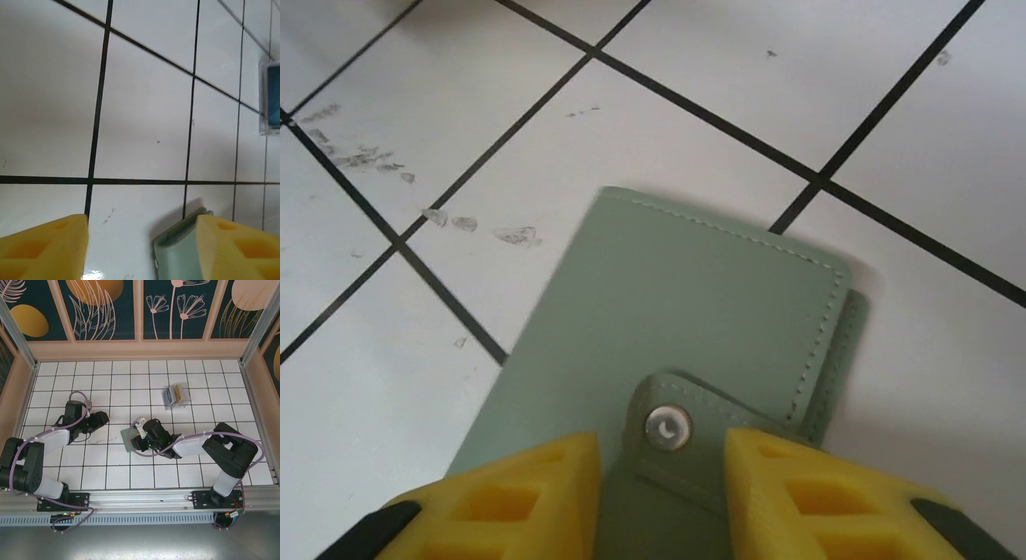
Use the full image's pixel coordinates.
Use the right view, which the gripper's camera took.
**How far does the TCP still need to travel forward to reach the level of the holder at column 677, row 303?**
3.1 cm

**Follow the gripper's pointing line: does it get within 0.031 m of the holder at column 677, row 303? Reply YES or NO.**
YES

